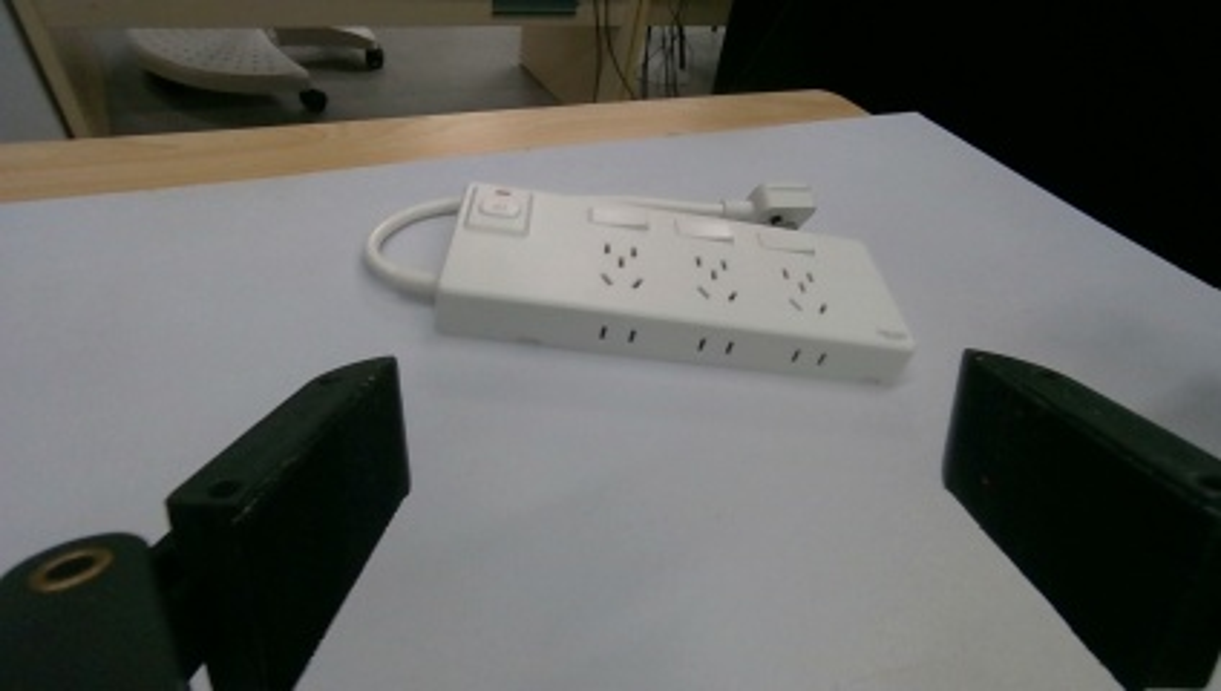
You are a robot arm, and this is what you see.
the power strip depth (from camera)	11 inches.
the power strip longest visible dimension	8 inches.
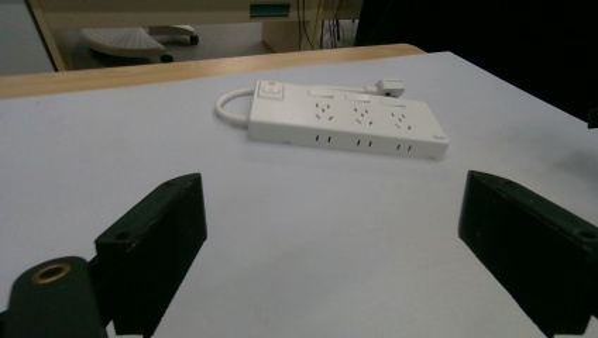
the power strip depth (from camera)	13 inches.
